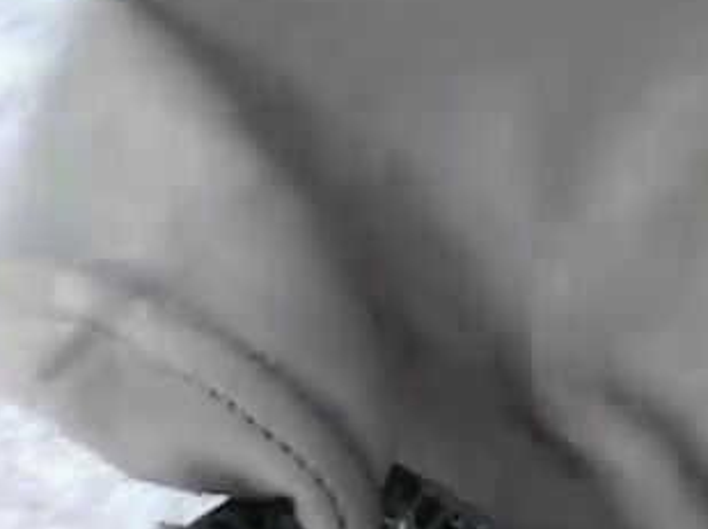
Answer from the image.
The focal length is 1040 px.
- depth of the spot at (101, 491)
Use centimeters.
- 20.0 centimeters
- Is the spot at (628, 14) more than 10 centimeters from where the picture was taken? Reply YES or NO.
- YES
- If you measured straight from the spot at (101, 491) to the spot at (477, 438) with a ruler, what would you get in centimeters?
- 7.4 centimeters
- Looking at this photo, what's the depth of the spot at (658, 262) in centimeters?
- 17.4 centimeters
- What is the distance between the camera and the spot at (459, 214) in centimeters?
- 17.3 centimeters
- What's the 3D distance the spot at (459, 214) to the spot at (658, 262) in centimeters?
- 3.5 centimeters
